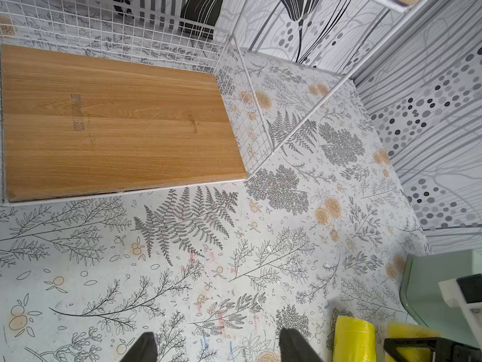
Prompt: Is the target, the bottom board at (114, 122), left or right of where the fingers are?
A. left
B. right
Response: A

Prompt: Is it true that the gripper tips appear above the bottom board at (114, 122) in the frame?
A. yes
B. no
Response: B

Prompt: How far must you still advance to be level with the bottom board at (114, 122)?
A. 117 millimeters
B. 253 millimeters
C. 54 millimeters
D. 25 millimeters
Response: B

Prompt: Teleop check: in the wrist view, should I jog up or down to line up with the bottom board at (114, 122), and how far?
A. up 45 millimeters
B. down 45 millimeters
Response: A

